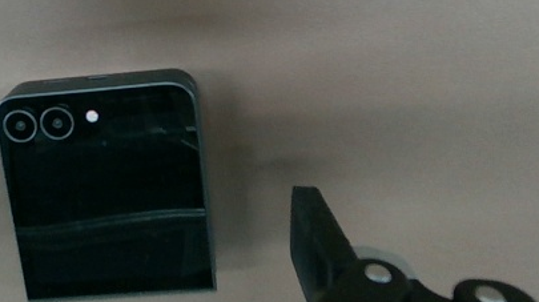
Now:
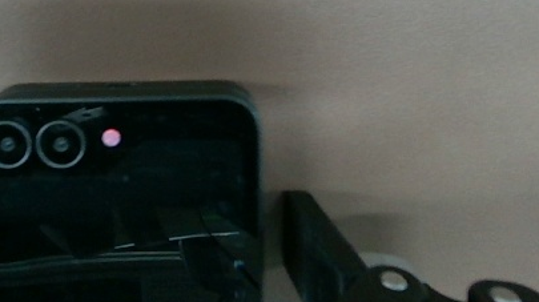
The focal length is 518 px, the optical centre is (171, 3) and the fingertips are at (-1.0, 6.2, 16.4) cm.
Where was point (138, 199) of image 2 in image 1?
[115, 159]
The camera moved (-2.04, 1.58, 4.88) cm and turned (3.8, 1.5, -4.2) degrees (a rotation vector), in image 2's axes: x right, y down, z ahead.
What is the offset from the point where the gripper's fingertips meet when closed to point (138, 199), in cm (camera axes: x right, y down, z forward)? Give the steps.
Match in image 1: (115, 159)
Lens distortion: small
Without the rotation = (115, 159) rotated by (-3.8, -1.5, 4.2) degrees = (87, 193)
Disparity in x = 87 - 138 = -51 px
Pixels from centre = 87 - 171 = -84 px
Depth = (focal length × move right - pixels from centre × move ahead) / disparity = (518 × (-2.04) - (-84) × 4.88) / (-51) = (-1056.72 - (-409.92)) / (-51) = -646.8 / (-51) = 12.7 cm
Right of the camera = (x - centre x) × depth / focal length = (138 - 171) × 12.7 / 518 = -0.8 cm
Down from the camera = (y - centre y) × depth / focal length = (199 - 3) × 12.7 / 518 = 4.8 cm
From the fingertips = (right, down, depth) - fingertips = (-0.8, 4.8, 12.7) - (-1.0, 6.2, 16.4) = (0.2, -1.4, -3.7) cm
Between the fingers? maybe
